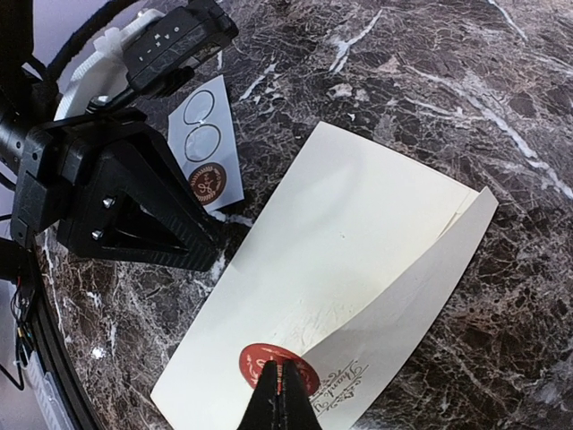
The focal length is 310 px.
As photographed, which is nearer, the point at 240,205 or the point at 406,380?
the point at 406,380

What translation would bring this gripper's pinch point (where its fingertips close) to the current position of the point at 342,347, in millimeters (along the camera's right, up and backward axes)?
(24, 2, -15)

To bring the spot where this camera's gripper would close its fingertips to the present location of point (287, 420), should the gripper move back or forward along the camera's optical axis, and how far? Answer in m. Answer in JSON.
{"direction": "back", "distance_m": 0.033}

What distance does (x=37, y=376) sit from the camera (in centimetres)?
26.7

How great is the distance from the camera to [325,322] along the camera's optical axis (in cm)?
14.3

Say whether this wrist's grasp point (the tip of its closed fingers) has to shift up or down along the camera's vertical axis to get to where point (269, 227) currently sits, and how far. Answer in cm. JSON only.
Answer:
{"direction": "up", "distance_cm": 4.6}

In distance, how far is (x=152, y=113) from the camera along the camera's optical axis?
278mm

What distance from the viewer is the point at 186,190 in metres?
0.162

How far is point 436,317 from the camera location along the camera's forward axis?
0.121m

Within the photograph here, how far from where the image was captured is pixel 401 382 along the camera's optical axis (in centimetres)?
11.9

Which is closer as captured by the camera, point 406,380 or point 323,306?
point 406,380

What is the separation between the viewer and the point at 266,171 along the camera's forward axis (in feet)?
0.619

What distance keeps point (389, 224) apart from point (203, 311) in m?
0.119

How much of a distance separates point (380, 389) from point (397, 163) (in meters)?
0.111

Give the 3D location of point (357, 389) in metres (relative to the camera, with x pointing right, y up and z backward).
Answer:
(0.034, -0.073, -0.113)

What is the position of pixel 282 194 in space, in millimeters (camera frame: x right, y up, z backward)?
(2, 12, -174)

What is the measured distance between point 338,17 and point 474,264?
0.198 m

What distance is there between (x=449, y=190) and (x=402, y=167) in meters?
0.027

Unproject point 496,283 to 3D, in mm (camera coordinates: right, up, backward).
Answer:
(98, -30, -112)

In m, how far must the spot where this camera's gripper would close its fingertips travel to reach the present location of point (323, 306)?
0.057

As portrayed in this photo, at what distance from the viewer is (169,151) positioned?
0.547ft

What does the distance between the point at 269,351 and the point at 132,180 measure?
95 mm

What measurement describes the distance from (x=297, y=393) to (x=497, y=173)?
13.4 centimetres

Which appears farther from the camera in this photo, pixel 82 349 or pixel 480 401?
pixel 82 349

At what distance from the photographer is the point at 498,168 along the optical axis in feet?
0.407

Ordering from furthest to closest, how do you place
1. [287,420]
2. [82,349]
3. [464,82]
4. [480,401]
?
[82,349], [464,82], [480,401], [287,420]

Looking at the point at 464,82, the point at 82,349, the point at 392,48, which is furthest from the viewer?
the point at 82,349
